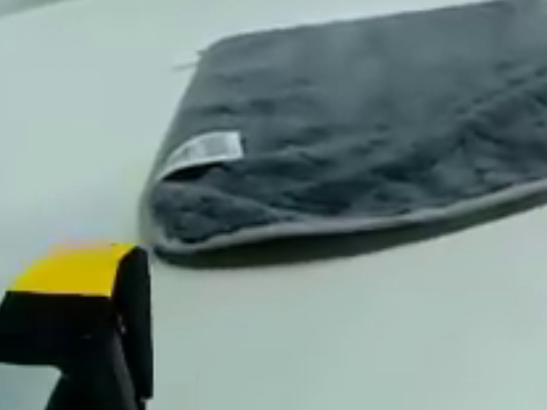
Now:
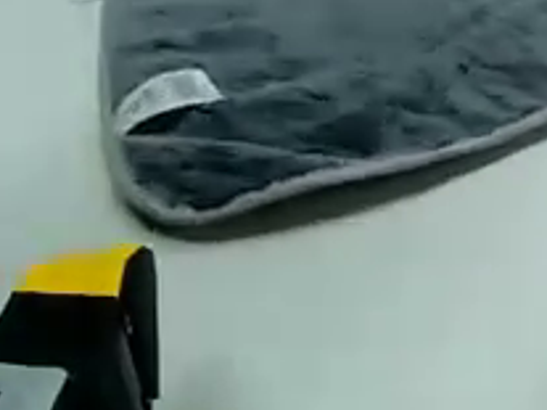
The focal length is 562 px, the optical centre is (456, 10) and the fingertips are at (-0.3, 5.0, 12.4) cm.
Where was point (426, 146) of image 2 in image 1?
[387, 212]
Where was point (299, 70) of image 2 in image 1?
[321, 136]
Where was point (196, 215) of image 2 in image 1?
[184, 247]
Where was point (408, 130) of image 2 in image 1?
[379, 197]
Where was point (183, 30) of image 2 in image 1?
[243, 97]
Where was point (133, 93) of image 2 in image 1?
[178, 149]
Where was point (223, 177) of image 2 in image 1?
[207, 220]
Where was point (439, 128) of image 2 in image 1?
[408, 197]
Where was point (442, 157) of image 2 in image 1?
[401, 223]
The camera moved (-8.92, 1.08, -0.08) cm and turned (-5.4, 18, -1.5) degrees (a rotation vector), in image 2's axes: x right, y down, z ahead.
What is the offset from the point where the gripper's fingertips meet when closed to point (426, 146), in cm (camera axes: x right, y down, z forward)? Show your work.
Match in image 1: (387, 212)
Lens distortion: small
Corrected for the turn = (387, 212) rotated by (5.4, -18, 1.5) degrees = (194, 165)
Disparity in x = 194 - 426 = -232 px
Pixels from centre = 194 - 456 = -262 px
Depth = (focal length × move right - pixels from centre × move ahead) / disparity = (562 × (-8.92) - (-262) × (-0.08)) / (-232) = (-5013.04 - 20.96) / (-232) = -5034 / (-232) = 21.7 cm
Right of the camera ≈ -1.2 cm
Down from the camera ≈ 5.4 cm
Offset = (right, down, depth) - fingertips = (-1.2, 5.4, 21.7) - (-0.3, 5.0, 12.4) = (-0.9, 0.4, 9.3) cm
Between the fingers? no
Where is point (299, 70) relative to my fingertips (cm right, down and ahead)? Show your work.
Match in image 1: (321, 136)
Lens distortion: small
Corrected for the turn = (321, 136) rotated by (5.4, -18, 1.5) degrees = (113, 88)
Disparity in x = 113 - 299 = -186 px
Pixels from centre = 113 - 456 = -343 px
Depth = (focal length × move right - pixels from centre × move ahead) / disparity = (562 × (-8.92) - (-343) × (-0.08)) / (-186) = (-5013.04 - 27.44) / (-186) = -5040.48 / (-186) = 27.1 cm
Right of the camera ≈ -7.8 cm
Down from the camera ≈ 3.0 cm
Offset = (right, down, depth) - fingertips = (-7.8, 3.0, 27.1) - (-0.3, 5.0, 12.4) = (-7.5, -2.0, 14.7) cm
Between the fingers? no
